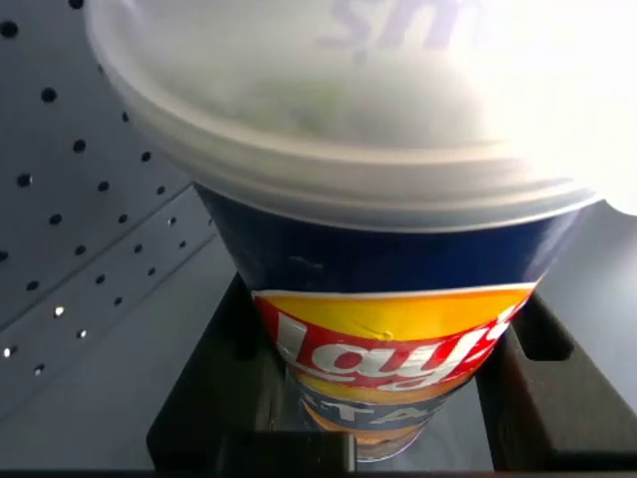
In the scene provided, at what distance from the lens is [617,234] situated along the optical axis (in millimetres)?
300

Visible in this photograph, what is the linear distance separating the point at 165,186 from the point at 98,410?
134 millimetres

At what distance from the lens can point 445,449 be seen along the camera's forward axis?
0.216 m

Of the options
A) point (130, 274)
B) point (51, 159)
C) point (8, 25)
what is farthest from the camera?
point (130, 274)

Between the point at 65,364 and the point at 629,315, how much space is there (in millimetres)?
345

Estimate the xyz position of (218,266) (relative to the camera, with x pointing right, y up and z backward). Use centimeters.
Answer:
(-6.7, -1.8, -29.9)

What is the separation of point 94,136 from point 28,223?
54mm

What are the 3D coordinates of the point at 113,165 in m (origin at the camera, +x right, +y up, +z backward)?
(-0.108, 0.039, -0.240)

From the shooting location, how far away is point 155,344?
277 millimetres

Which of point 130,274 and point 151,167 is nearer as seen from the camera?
point 151,167

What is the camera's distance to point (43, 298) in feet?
0.812

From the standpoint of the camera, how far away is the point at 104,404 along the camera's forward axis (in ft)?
0.837

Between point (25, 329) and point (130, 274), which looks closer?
point (25, 329)

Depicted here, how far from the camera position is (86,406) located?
25.5 cm

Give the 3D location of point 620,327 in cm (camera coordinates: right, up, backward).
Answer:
(18.2, -5.3, -25.5)

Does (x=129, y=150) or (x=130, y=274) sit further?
(x=130, y=274)

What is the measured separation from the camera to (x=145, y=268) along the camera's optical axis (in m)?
0.290

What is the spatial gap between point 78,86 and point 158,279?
5.35 inches

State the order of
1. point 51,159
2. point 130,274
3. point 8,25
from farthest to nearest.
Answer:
point 130,274, point 51,159, point 8,25

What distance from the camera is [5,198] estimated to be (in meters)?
0.208

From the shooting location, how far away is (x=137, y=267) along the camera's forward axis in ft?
0.939

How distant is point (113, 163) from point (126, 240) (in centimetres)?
5.3

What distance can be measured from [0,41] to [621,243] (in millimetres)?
361
